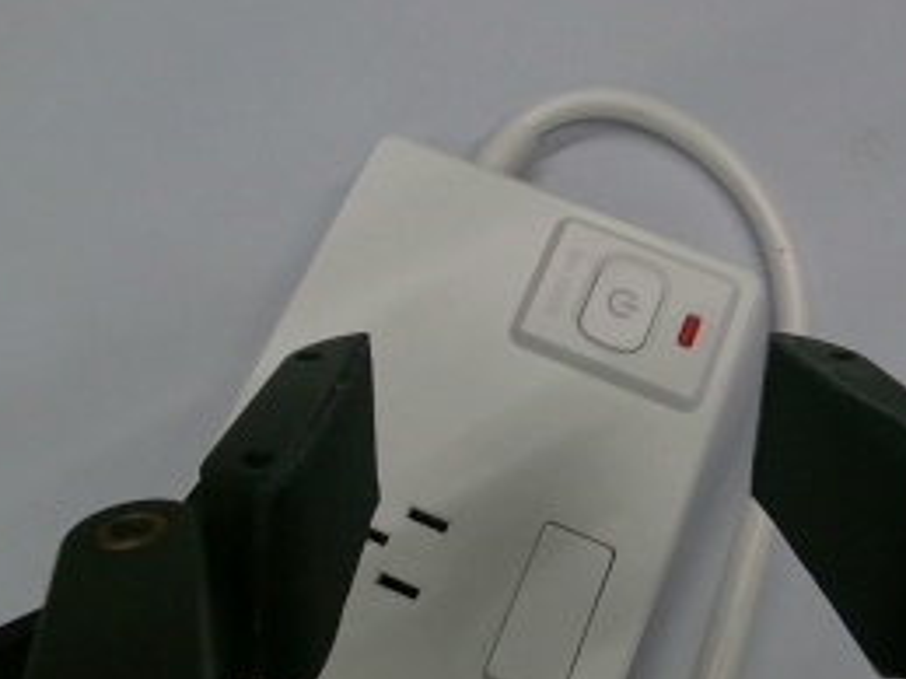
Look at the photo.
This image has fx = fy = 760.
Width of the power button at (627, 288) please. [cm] 1.2 cm
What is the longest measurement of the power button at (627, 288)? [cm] 1.8 cm
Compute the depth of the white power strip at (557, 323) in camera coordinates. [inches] 5.7 in
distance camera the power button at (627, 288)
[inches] 5.7 in
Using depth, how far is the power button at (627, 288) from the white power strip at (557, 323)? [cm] 1.5 cm
